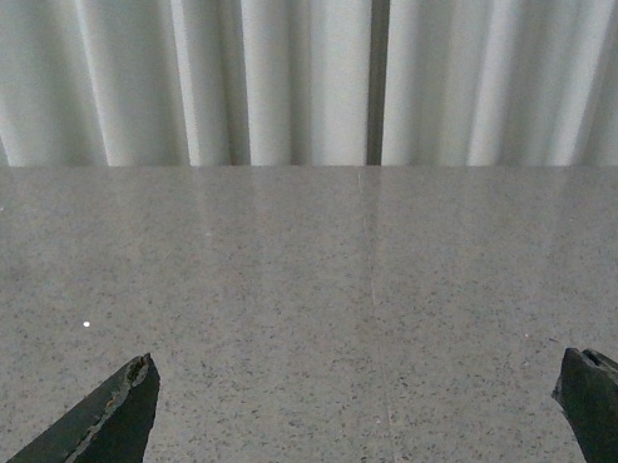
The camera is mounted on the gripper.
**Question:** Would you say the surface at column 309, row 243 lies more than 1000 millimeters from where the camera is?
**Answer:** no

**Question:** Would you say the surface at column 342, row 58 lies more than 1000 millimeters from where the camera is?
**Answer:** no

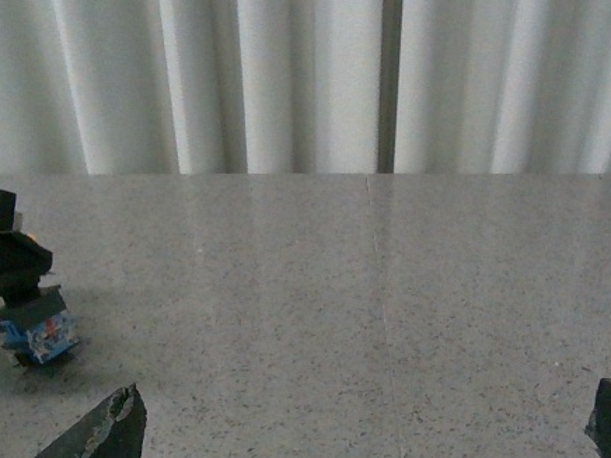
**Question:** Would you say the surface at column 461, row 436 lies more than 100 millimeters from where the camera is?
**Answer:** yes

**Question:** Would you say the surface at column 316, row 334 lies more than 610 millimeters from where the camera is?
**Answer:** no

